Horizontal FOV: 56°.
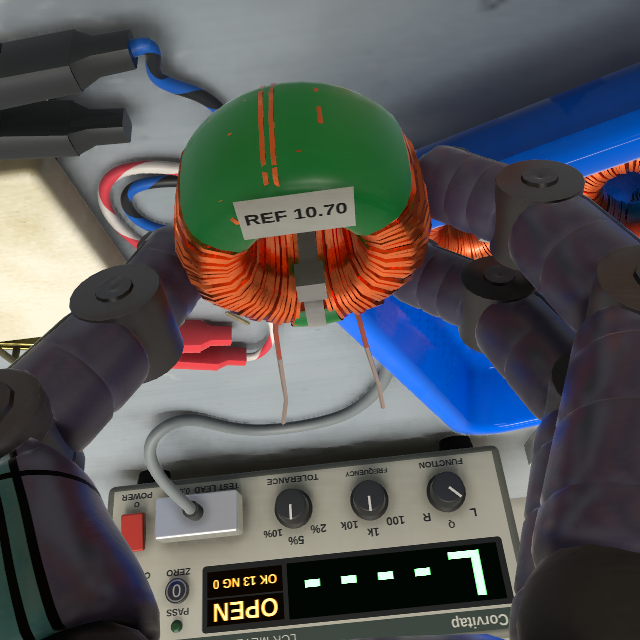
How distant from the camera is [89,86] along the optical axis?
0.14m

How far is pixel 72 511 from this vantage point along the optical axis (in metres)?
0.06

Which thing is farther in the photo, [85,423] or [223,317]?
[223,317]

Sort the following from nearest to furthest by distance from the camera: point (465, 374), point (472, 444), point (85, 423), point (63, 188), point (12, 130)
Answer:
point (85, 423)
point (12, 130)
point (63, 188)
point (465, 374)
point (472, 444)

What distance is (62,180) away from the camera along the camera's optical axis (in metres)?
0.16

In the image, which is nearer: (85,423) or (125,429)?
(85,423)

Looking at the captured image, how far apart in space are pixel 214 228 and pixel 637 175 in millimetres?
159

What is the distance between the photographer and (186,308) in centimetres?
8.6

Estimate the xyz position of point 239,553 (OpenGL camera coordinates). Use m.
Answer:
(-0.052, -0.150, -0.386)

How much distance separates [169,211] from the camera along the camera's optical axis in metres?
0.18

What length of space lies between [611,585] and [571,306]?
0.109 feet

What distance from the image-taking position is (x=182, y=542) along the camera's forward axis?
15.47 inches

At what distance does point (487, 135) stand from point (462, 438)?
304 millimetres

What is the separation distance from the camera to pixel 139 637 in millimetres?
49

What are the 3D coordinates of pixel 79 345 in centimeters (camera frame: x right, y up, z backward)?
(-2.9, -0.3, -7.2)

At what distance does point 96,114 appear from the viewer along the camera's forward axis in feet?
0.46

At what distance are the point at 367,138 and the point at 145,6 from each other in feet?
0.26

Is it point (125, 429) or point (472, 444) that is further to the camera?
point (472, 444)

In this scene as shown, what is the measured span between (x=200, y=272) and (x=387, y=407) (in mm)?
289

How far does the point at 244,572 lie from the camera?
38.0 cm

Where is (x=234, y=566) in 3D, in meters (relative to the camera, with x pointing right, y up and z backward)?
(-0.055, -0.157, -0.383)

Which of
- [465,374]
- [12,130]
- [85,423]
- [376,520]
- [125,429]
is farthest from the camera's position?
[376,520]
